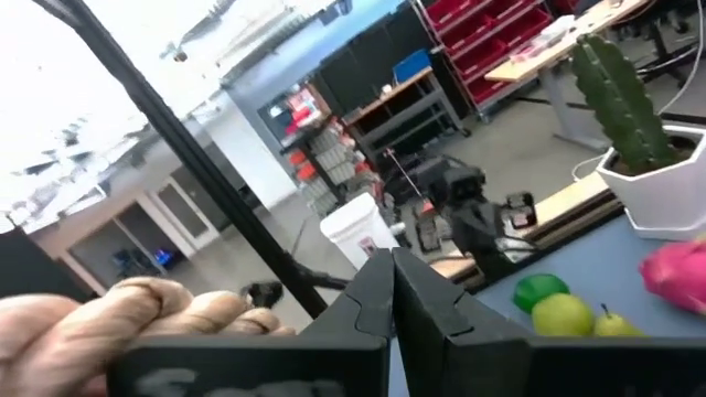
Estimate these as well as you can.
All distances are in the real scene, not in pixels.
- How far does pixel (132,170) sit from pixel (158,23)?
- About 2.0 m, straight-line.
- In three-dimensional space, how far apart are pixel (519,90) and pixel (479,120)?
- Approximately 0.6 m.
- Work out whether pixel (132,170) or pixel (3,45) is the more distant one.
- Pixel (132,170) is more distant.
